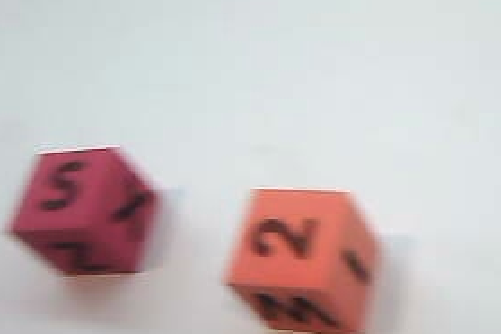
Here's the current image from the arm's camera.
(1) Given a maximum jaw aperture of 1 inch, is the orange block at (306, 259) too wide to be grasped between the jaws?
Solution: Yes.
(2) Is the red block at (87, 210) narrow enough to fit between gripper fingers opened all the way to 4.1 inches?
Solution: Yes.
(3) Would the red block at (87, 210) have to shift to the right or to the left to be centred horizontally in the shot?
Solution: Right.
(4) The location of the red block at (87, 210): how do I move the orange block at (306, 259) there, using the camera's left/right, up/down and forward/back?
Solution: Left 4.6 inches, up 0.5 inches, forward 2.2 inches.
